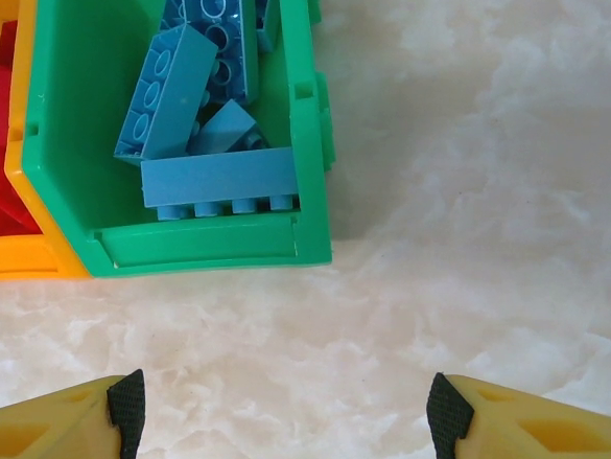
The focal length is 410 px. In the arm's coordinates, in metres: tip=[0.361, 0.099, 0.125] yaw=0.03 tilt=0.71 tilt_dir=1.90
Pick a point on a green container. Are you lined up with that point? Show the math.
Green container: at (95, 29)
Where the gripper would land if lowered vertically: (339, 361)
Error right in the picture ~ -0.112 m
Error up in the picture ~ 0.163 m
Picture right, in the arm's axes = (cos(yaw), sin(yaw)) = (cos(0.03), sin(0.03)) = (1.000, 0.030)
Picture up, in the arm's axes = (-sin(yaw), cos(yaw)) = (-0.030, 1.000)
Move = error right * picture right + error up * picture up = -0.112 * (1.000, 0.030) + 0.163 * (-0.030, 1.000) = (-0.117, 0.160) m
New position = tip + move = (0.361, 0.099) + (-0.117, 0.160) = (0.244, 0.259) m
Distance to move = sqrt((-0.117)**2 + 0.160**2) = 0.198 m
Lined up (within 0.02 m)? 0.198 >= 0.02, so no
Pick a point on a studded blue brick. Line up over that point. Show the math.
Studded blue brick: at (268, 19)
Where the gripper would land if lowered vertically: (339, 361)
Error right in the picture ~ -0.031 m
Error up in the picture ~ 0.181 m
Picture right, in the arm's axes = (cos(yaw), sin(yaw)) = (cos(0.03), sin(0.03)) = (1.000, 0.030)
Picture up, in the arm's axes = (-sin(yaw), cos(yaw)) = (-0.030, 1.000)
Move = error right * picture right + error up * picture up = -0.031 * (1.000, 0.030) + 0.181 * (-0.030, 1.000) = (-0.036, 0.180) m
New position = tip + move = (0.361, 0.099) + (-0.036, 0.180) = (0.325, 0.279) m
Distance to move = sqrt((-0.036)**2 + 0.180**2) = 0.184 m
Lined up to begin with (within 0.02 m)? 0.184 >= 0.02, so no
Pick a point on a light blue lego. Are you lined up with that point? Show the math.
Light blue lego: at (169, 95)
Where the gripper would land if lowered vertically: (339, 361)
Error right in the picture ~ -0.066 m
Error up in the picture ~ 0.117 m
Picture right, in the arm's axes = (cos(yaw), sin(yaw)) = (cos(0.03), sin(0.03)) = (1.000, 0.030)
Picture up, in the arm's axes = (-sin(yaw), cos(yaw)) = (-0.030, 1.000)
Move = error right * picture right + error up * picture up = -0.066 * (1.000, 0.030) + 0.117 * (-0.030, 1.000) = (-0.070, 0.115) m
New position = tip + move = (0.361, 0.099) + (-0.070, 0.115) = (0.291, 0.214) m
Distance to move = sqrt((-0.070)**2 + 0.115**2) = 0.135 m
Lined up (within 0.02 m)? 0.135 >= 0.02, so no
